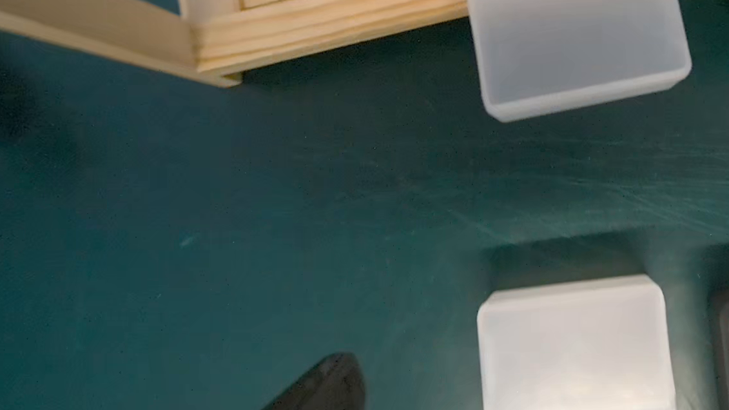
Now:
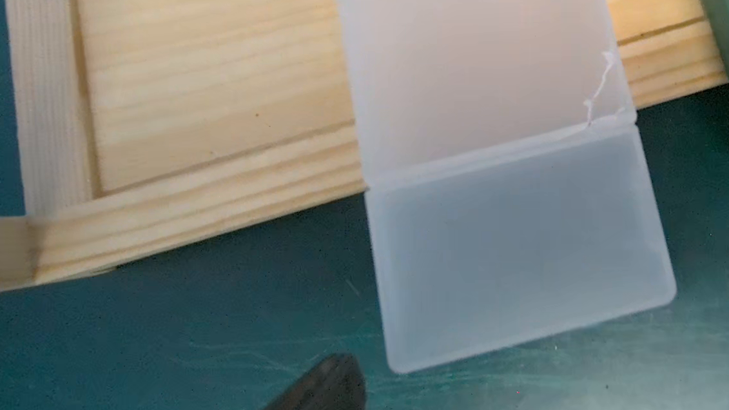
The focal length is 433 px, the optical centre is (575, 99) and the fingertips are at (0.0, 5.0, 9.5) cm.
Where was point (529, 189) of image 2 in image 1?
out of view
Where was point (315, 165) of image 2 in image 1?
out of view
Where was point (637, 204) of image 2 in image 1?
[664, 7]
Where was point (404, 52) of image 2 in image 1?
out of view
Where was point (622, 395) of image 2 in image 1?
[642, 195]
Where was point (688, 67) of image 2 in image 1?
out of view
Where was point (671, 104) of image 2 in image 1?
out of view
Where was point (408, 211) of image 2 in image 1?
[500, 2]
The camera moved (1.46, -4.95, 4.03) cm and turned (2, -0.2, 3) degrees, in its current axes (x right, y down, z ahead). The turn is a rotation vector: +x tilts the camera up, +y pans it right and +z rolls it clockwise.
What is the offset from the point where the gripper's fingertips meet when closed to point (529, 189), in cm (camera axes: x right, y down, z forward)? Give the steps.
Same point in image 1: out of view, so can't triangulate
Estimated depth ≈ 10.9 cm
Right of the camera ≈ -1.1 cm
Down from the camera ≈ 2.1 cm
Offset = (right, down, depth) − fingertips = (-1.1, 2.1, 10.9) − (0.0, 5.0, 9.5) = (-1.1, -2.9, 1.4) cm
Between the fingers? no
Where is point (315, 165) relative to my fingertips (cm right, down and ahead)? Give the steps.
Same point in image 1: out of view, so can't triangulate
Estimated depth ≈ 13.6 cm
Right of the camera ≈ -8.1 cm
Down from the camera ≈ 1.9 cm
Offset = (right, down, depth) − fingertips = (-8.1, 1.9, 13.6) − (0.0, 5.0, 9.5) = (-8.1, -3.1, 4.1) cm
Between the fingers? no
